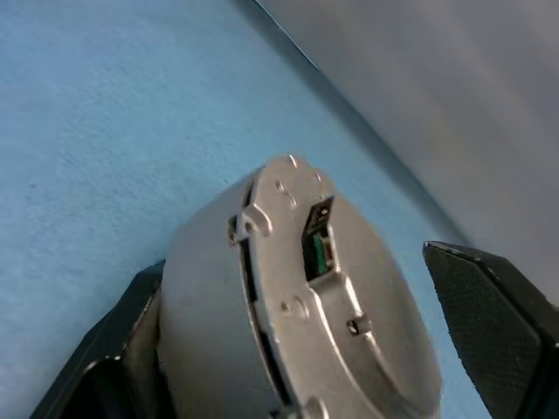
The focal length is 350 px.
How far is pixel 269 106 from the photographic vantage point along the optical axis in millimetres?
302

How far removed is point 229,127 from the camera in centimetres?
23.2

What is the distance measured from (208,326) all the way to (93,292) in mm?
62

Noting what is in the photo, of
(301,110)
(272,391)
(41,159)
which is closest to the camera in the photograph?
(272,391)

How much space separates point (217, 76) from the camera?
26.2cm

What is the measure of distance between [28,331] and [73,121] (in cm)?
8.8

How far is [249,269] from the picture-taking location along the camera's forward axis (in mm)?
69

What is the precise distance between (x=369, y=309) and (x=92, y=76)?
0.166 meters

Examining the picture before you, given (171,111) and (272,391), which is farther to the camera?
(171,111)

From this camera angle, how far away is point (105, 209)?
129mm

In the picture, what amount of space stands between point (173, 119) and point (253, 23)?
28.7 centimetres

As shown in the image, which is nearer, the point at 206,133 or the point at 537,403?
the point at 537,403

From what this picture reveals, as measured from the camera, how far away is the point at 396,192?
0.439m

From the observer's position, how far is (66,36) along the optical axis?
168 millimetres

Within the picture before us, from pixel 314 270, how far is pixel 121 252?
0.260 ft

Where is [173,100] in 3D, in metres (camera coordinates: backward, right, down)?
(-0.203, -0.062, -0.066)

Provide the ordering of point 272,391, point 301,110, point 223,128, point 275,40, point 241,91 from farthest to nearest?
point 275,40, point 301,110, point 241,91, point 223,128, point 272,391

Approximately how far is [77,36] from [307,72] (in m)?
0.335

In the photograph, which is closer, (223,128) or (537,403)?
(537,403)

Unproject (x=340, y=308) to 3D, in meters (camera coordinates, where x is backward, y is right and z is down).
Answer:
(-0.072, 0.013, 0.020)

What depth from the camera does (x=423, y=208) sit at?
0.490 metres

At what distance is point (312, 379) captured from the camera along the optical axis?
60 millimetres

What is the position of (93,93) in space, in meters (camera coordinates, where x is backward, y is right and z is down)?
(-0.159, -0.087, -0.055)
